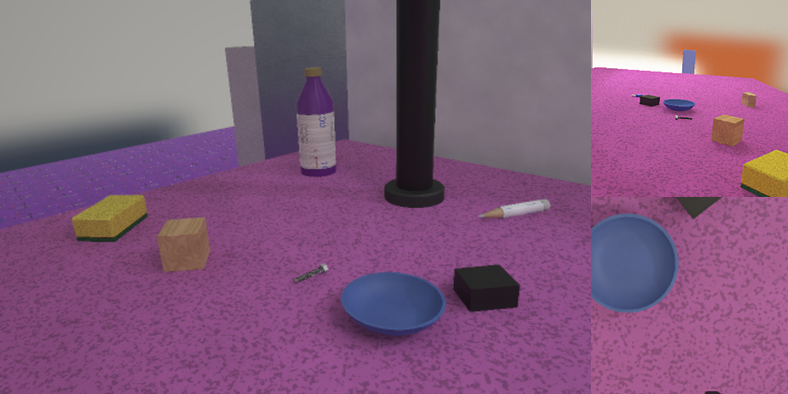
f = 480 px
Query: Distance of point (x=688, y=262) from the lens?
Result: Depth: 46 cm.
Query: is the bowl seen at (x=627, y=263) closer than 30 cm to the camera
Return a boolean.
Result: False
Query: how far away is the bowl seen at (x=627, y=263) from point (x=688, y=262)
Result: My estimate is 6 cm.
Query: How long would a straight line from point (x=764, y=214) to point (x=601, y=221) be?
Result: About 15 cm.
Query: In this picture, how far from the camera is point (x=601, y=221)?
Result: It's 42 cm away.
